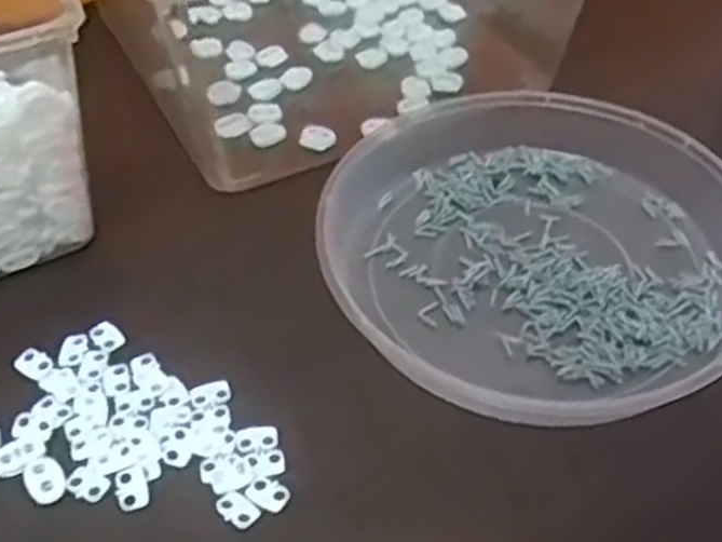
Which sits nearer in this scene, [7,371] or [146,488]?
[146,488]

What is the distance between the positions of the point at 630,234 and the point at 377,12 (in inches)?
11.38

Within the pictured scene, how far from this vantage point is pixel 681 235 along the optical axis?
1.589 ft

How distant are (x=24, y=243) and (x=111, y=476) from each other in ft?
0.503

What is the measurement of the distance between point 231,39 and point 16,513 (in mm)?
391

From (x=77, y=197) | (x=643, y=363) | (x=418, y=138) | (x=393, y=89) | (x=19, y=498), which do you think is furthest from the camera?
(x=393, y=89)

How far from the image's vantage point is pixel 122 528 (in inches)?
14.62

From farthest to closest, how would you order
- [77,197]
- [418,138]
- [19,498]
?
1. [418,138]
2. [77,197]
3. [19,498]

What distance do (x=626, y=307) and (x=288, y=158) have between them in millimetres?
228

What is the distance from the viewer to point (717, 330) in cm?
43.3

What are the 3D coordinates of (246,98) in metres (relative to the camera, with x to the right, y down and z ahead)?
(-0.078, -0.118, 0.586)

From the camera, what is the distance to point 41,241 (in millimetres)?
471

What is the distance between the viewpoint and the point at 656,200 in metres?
0.505

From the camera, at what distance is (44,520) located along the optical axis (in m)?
0.371

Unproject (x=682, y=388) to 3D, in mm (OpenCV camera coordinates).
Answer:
(146, 53, 381)

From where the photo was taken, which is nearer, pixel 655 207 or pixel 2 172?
pixel 2 172

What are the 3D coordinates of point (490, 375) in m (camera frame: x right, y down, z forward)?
(0.064, 0.052, 0.420)

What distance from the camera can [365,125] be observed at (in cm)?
55.4

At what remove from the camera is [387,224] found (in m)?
0.500

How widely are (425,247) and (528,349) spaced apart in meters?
0.090

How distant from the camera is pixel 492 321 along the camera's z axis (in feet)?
1.459

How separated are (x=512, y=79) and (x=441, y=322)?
0.234m
